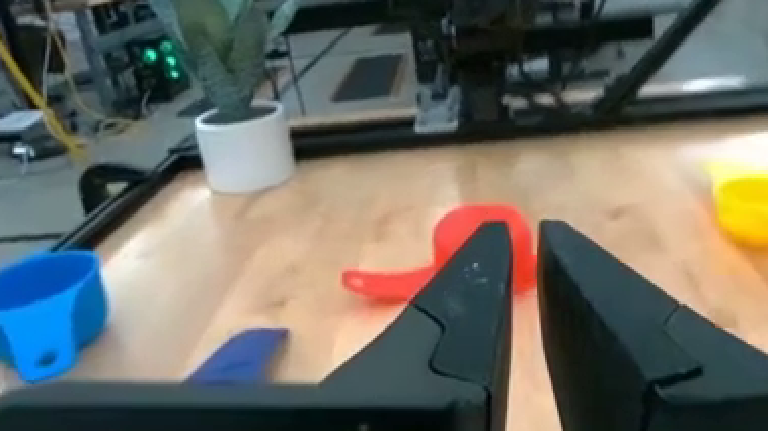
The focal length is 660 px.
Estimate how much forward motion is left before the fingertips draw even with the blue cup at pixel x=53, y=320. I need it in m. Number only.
0.246

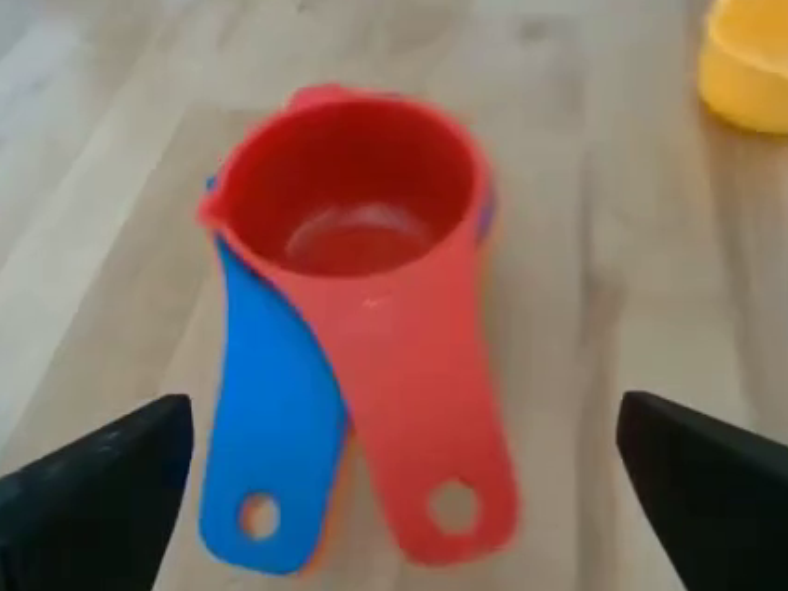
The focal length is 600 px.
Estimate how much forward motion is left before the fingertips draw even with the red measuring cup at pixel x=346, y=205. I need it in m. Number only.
0.117

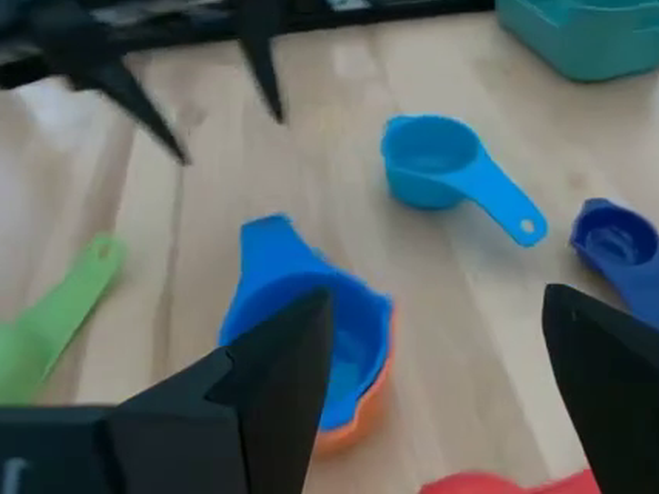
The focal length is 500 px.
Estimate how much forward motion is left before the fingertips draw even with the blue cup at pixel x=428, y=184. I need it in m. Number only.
0.229

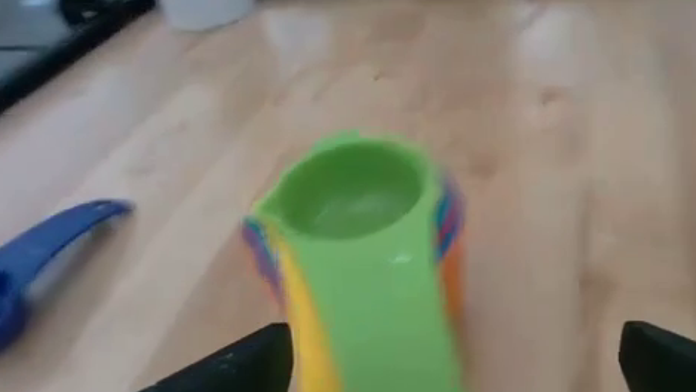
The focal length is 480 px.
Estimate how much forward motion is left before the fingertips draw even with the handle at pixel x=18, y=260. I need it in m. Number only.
0.142

